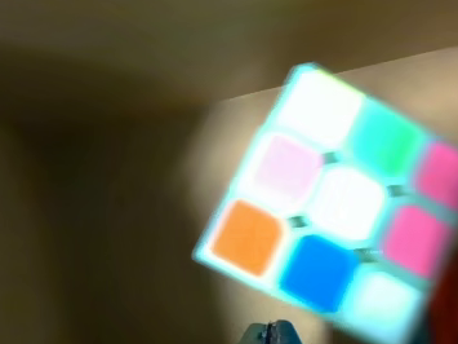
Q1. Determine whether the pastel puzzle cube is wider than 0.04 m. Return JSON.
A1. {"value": true}

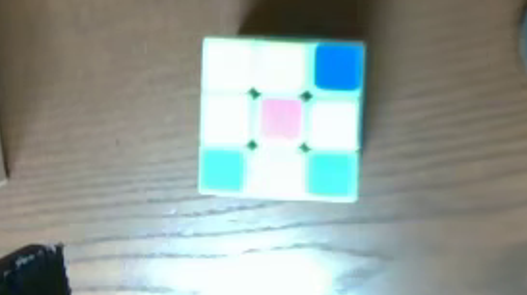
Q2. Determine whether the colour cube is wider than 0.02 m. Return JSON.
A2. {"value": true}

